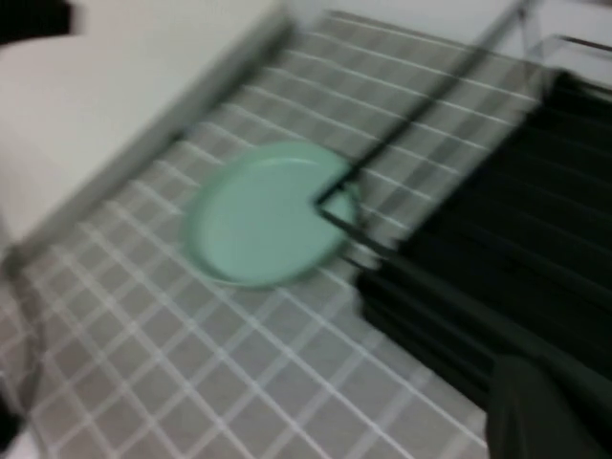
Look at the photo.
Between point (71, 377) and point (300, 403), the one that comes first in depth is point (300, 403).
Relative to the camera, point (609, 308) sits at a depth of 16.5 inches.
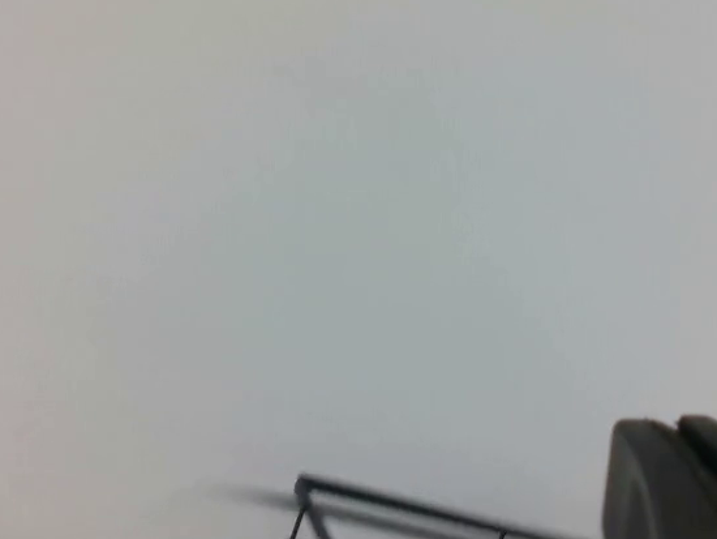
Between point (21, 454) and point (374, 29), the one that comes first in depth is point (374, 29).
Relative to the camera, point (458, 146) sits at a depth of 19.5 inches.
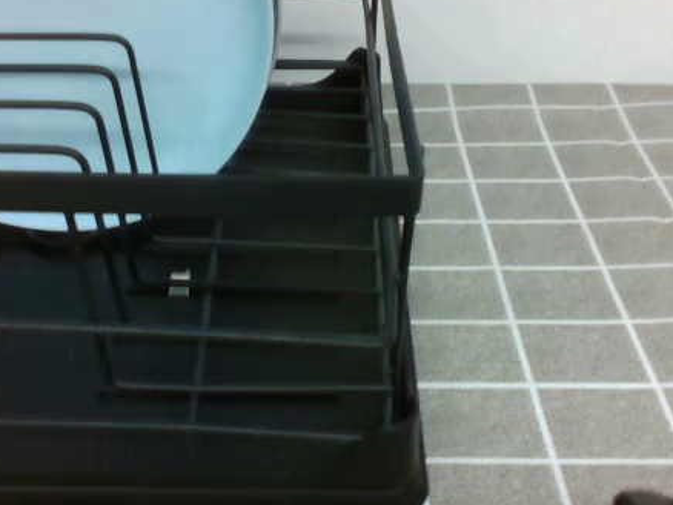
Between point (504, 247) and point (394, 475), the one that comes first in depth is point (394, 475).
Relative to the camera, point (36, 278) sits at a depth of 15.9 inches.
